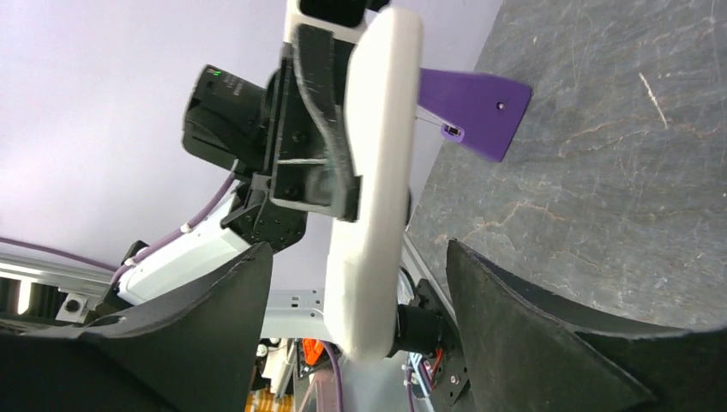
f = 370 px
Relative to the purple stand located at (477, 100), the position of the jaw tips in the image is lower.
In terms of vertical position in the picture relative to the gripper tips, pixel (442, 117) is further up.
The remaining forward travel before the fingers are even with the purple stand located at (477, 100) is 13.0 in.
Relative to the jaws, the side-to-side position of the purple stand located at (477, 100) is 6.0 in to the right.
